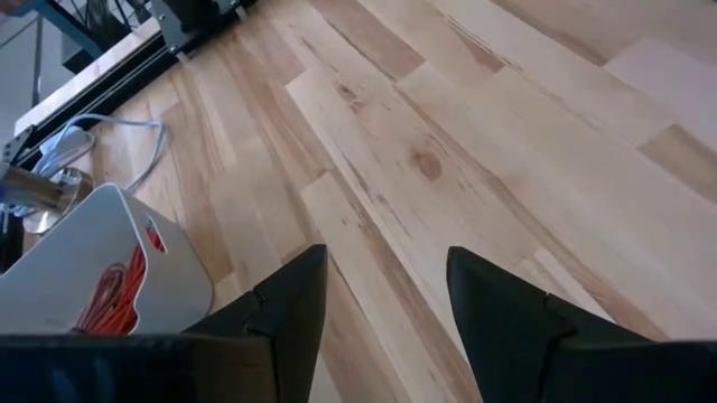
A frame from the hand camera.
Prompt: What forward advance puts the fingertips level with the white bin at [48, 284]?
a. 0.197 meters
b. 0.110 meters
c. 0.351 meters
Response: a.

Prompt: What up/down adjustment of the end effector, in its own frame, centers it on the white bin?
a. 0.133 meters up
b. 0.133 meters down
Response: b.

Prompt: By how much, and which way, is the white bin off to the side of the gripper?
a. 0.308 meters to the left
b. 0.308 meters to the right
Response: a.

